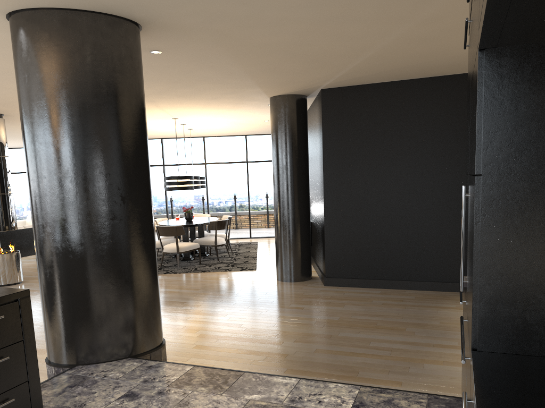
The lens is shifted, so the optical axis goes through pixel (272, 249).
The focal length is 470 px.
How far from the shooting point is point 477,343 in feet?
4.39

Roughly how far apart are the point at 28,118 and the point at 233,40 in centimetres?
180

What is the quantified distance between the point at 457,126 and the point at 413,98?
66 centimetres

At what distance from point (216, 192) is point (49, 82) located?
930cm

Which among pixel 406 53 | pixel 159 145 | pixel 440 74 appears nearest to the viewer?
pixel 406 53

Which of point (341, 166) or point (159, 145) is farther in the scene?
point (159, 145)

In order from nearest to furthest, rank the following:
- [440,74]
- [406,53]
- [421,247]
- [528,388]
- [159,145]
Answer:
[528,388] < [406,53] < [440,74] < [421,247] < [159,145]

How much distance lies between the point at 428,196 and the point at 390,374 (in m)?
3.12

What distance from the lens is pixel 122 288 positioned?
140 inches

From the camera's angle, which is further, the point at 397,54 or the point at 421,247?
the point at 421,247

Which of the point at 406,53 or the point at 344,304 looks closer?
the point at 406,53

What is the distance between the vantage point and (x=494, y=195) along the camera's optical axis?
1.26m

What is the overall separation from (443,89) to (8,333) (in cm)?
549

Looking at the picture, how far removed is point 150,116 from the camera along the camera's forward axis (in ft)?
27.1

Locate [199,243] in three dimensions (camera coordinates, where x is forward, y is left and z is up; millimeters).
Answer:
(9255, 1442, 106)

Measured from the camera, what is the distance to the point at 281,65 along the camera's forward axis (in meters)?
4.99

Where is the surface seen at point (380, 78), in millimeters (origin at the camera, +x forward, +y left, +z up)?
(5866, -1346, 2127)

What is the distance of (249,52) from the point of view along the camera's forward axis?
444 centimetres

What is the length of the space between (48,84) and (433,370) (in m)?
3.53

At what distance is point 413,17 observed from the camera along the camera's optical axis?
3.62m

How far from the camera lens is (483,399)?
1.05 metres

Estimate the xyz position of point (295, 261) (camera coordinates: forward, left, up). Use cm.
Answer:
(703, -35, -18)

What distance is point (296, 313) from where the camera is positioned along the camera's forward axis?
5.41 m
